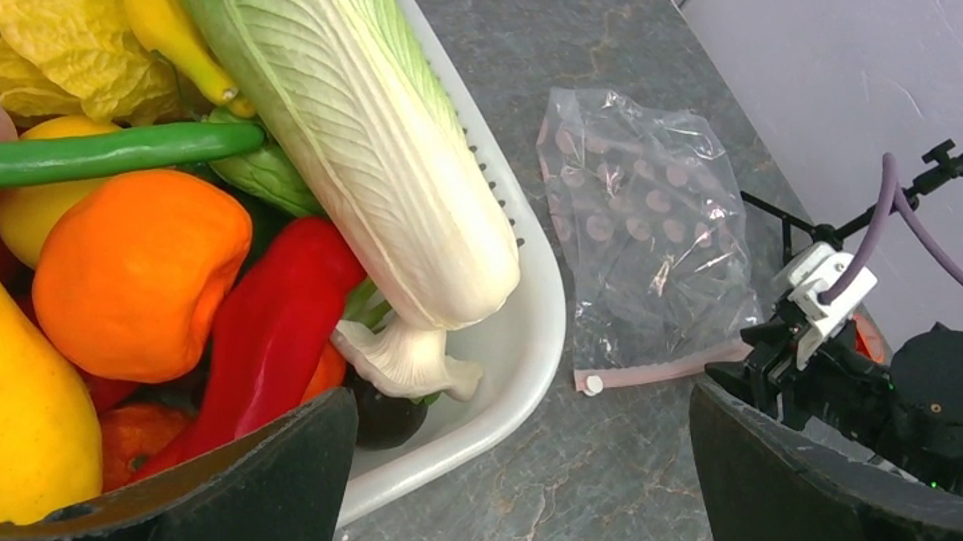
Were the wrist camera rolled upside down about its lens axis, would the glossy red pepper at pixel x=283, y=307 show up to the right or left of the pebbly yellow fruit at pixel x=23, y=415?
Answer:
left
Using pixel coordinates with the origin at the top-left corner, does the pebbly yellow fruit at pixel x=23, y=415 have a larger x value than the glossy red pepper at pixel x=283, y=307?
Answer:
no
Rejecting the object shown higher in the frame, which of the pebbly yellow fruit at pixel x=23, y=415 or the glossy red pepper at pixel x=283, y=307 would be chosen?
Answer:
the pebbly yellow fruit
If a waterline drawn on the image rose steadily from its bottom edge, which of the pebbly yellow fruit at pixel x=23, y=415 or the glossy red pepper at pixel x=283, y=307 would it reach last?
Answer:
the glossy red pepper
